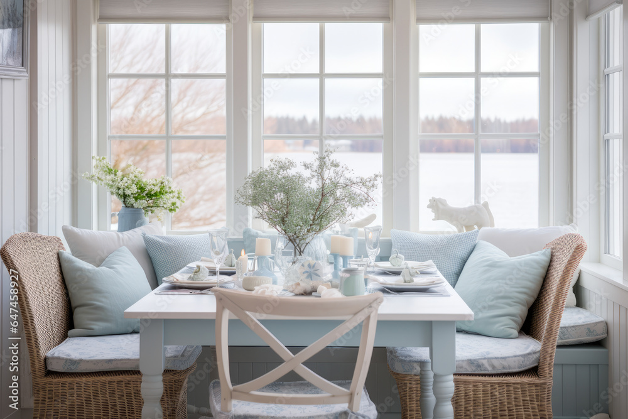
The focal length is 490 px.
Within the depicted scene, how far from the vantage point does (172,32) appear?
3062mm

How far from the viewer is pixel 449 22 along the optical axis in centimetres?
295

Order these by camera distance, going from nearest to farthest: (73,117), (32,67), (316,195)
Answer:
(316,195), (32,67), (73,117)

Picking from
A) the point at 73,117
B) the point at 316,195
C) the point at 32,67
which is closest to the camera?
the point at 316,195

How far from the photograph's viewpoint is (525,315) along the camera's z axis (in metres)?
2.09

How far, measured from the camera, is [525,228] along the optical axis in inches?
109

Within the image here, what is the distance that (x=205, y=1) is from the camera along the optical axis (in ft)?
9.71

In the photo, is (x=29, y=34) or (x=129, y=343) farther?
(x=29, y=34)

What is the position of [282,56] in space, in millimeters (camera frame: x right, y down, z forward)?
(-196, -962, 3061)

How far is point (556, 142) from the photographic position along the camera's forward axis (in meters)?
2.91

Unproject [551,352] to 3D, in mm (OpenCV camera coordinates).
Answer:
(899, 541, 1841)

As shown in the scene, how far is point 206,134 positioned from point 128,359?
1.60 meters

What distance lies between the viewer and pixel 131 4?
2.98 m

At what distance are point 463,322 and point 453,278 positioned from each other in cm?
40

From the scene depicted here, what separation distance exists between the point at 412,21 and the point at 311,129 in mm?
896

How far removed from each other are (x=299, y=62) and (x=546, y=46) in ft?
5.01

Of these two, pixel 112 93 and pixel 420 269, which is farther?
pixel 112 93

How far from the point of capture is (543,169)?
302 centimetres

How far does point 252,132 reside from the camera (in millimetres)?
3078

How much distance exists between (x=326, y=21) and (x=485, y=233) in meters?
1.58

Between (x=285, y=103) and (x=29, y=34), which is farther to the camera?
(x=285, y=103)

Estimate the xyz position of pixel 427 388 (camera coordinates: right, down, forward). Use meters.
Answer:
(0.46, 0.73, 1.98)

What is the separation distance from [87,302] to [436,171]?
2.10m
